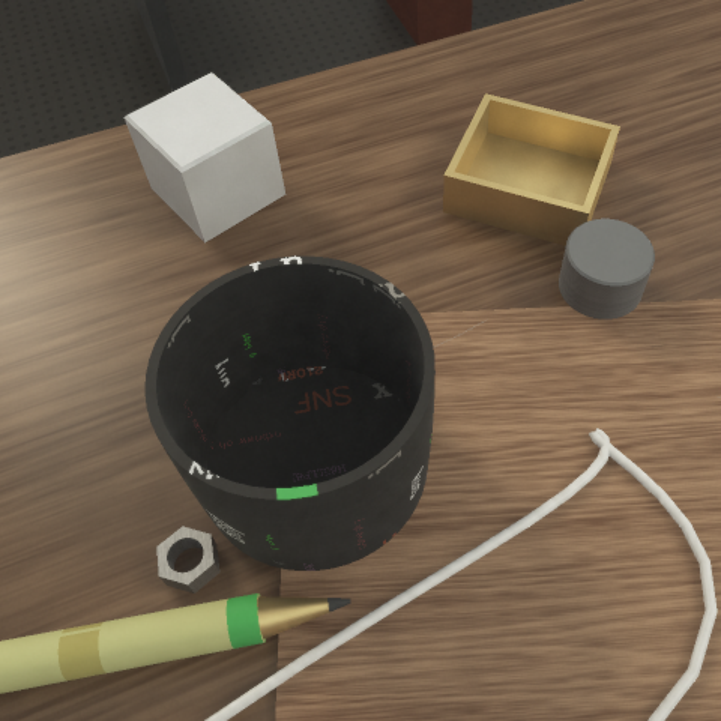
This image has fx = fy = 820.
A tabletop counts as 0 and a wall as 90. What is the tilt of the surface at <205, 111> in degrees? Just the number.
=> 0
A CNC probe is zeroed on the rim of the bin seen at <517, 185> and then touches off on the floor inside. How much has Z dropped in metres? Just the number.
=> 0.021
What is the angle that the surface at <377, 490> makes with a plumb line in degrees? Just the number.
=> 1
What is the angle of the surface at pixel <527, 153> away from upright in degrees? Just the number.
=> 90
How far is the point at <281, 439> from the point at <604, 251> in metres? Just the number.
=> 0.155
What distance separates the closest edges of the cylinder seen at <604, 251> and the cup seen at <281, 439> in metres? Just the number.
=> 0.086
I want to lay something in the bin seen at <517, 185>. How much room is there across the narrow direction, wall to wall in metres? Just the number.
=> 0.054
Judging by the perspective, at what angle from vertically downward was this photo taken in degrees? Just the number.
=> 34
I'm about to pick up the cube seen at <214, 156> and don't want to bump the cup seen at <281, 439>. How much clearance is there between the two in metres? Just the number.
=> 0.083
